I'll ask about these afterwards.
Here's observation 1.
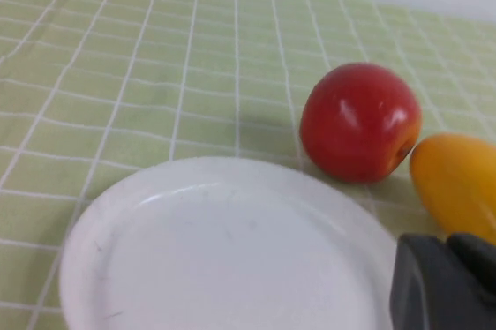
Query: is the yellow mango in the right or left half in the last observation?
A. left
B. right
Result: B. right
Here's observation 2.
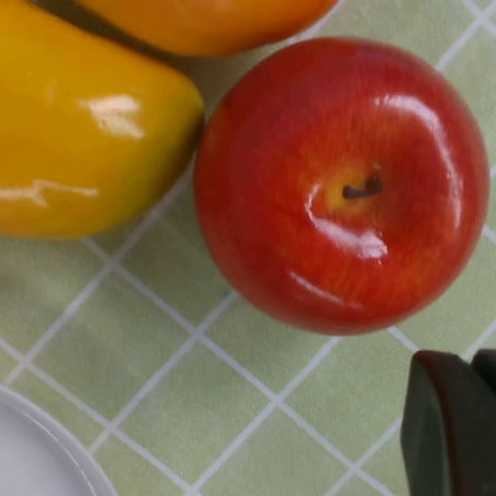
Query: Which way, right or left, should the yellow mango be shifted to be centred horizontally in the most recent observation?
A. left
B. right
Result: B. right
